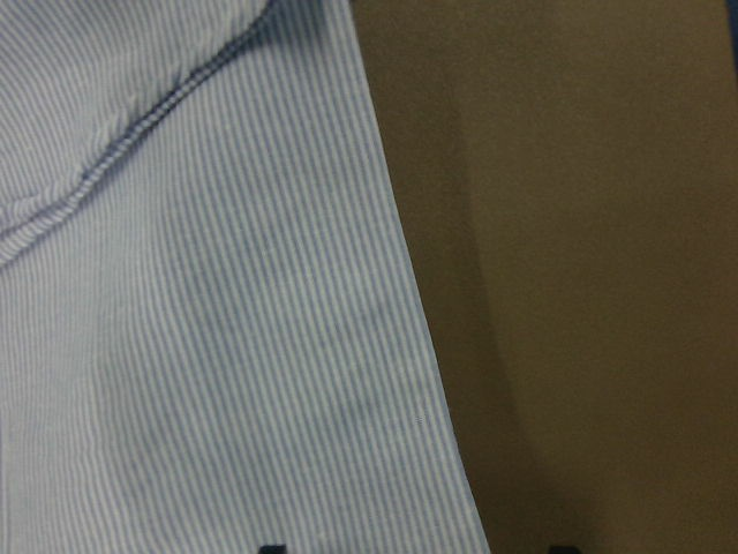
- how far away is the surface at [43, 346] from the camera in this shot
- Somewhere near 176 mm.
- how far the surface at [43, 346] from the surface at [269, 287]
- Estimated: 83 mm.
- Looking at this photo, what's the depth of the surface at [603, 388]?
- Estimated at 156 mm.
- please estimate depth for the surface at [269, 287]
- Depth: 157 mm.
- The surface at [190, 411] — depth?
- 159 mm or so.
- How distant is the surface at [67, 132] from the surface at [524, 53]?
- That's roughly 142 mm.
